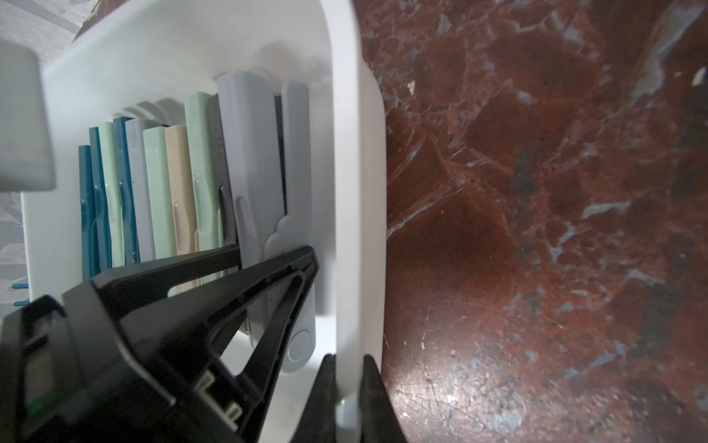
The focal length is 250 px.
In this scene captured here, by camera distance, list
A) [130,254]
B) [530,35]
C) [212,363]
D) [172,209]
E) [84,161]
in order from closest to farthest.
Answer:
[212,363]
[530,35]
[172,209]
[130,254]
[84,161]

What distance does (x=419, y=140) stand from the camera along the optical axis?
134mm

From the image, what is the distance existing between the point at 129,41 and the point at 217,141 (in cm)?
6.6

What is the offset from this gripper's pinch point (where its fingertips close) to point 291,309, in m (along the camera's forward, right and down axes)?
(0.030, -0.028, -0.010)

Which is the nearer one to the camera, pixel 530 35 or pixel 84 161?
pixel 530 35

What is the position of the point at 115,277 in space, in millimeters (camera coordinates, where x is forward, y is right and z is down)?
(97, -91, 20)

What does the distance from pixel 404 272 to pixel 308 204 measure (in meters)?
0.065

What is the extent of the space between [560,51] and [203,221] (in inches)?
8.14

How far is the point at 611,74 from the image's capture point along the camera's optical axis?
0.098 metres

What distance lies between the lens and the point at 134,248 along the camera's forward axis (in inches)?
8.48

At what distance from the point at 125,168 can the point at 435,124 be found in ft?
0.795

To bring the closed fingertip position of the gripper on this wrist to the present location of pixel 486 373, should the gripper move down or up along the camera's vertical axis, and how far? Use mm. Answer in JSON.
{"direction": "down", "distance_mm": 21}

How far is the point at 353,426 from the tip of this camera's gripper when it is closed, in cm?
2.0

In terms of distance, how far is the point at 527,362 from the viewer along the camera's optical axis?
118mm

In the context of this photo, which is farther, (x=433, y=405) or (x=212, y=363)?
(x=433, y=405)

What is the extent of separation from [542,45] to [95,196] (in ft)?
1.179

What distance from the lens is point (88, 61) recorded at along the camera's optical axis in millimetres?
161

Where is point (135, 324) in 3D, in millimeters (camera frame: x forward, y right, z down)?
(77, -66, 29)

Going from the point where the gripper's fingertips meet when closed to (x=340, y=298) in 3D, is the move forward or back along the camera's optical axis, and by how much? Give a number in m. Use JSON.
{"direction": "back", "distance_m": 0.022}

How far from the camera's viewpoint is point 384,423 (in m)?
0.063

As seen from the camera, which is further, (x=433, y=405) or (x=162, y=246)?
(x=162, y=246)

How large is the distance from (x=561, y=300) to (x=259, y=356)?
5.45 inches

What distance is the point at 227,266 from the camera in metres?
0.129

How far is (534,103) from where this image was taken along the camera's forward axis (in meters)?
0.110

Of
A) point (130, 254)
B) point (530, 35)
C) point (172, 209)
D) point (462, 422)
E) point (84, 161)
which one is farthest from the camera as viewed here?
point (84, 161)

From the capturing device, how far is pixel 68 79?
183 mm

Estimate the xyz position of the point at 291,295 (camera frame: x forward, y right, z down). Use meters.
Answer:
(0.126, -0.028, 0.035)
